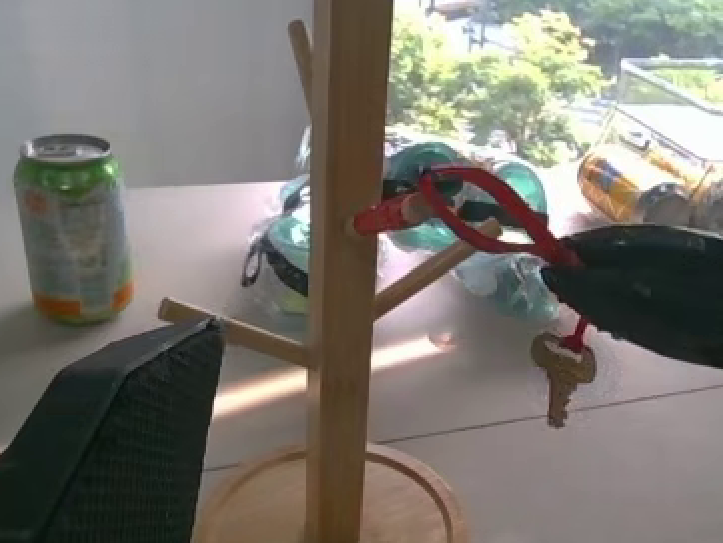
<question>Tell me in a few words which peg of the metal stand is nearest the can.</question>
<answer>The stand is wooden; its lower-left peg.</answer>
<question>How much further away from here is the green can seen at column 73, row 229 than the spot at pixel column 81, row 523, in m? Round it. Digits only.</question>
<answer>0.43</answer>
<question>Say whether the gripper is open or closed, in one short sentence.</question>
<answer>The gripper is open, with its two fingers spread apart.</answer>
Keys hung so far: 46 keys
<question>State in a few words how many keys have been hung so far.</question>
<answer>46 keys</answer>
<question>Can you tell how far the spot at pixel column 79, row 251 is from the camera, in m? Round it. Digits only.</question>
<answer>0.50</answer>
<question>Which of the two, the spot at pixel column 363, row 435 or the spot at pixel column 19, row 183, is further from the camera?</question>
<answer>spot at pixel column 19, row 183</answer>
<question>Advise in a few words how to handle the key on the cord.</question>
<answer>Lift it by its red cord.</answer>
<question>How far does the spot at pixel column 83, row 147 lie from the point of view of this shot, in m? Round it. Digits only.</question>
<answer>0.50</answer>
